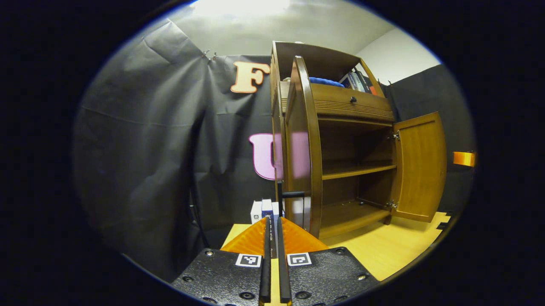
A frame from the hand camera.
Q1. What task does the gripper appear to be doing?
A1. It seems to be opening or closing the doors of a wooden cabinet.

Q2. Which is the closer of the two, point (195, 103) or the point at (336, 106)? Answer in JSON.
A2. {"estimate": "point at (336, 106)"}

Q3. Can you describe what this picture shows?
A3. A fisheye view from a gripper shows a wooden cabinet with its doors open, next to a black-draped wall with the letters F and U on it.

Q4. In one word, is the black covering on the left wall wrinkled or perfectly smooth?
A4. Wrinkled

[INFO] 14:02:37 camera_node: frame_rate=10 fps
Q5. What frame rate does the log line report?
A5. The log line reports a frame rate of 10 fps.

